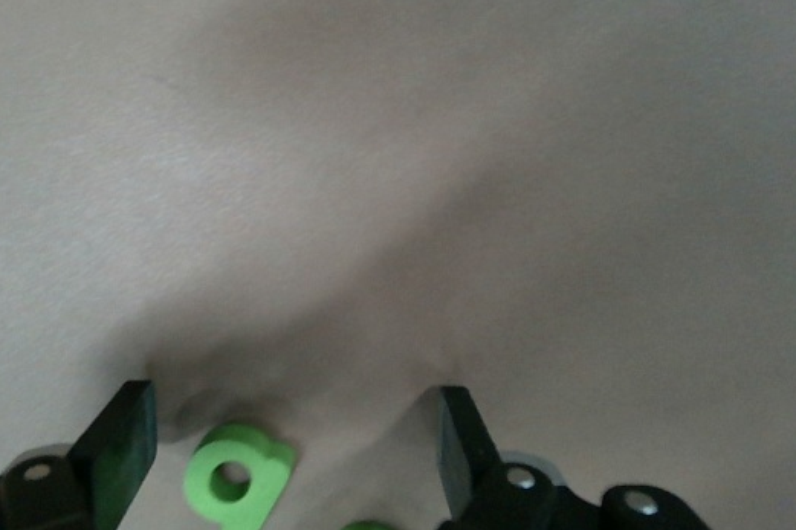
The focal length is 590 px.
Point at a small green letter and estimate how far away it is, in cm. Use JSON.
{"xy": [239, 506], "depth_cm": 15.1}
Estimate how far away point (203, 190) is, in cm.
14.4
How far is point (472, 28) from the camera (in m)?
0.136
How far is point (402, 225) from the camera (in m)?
0.144
